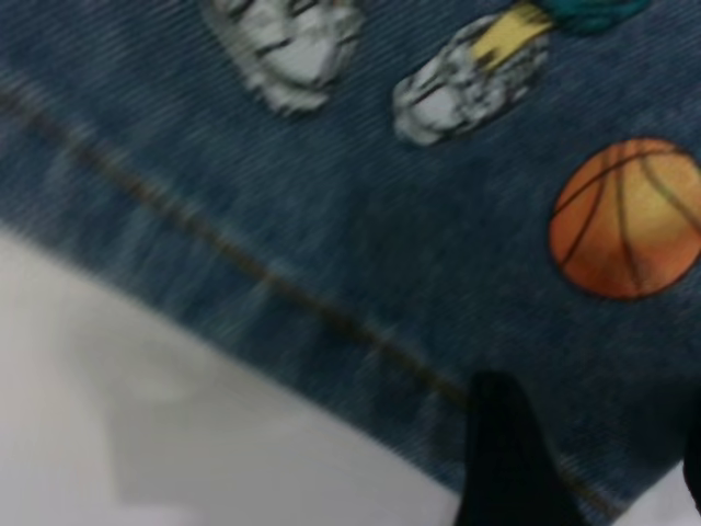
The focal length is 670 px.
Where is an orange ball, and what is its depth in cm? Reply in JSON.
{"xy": [627, 217], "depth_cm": 11.7}
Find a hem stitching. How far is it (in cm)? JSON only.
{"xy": [275, 287], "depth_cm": 11.4}
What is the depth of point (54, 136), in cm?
10.0
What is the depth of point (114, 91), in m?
0.10
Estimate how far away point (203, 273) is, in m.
0.11
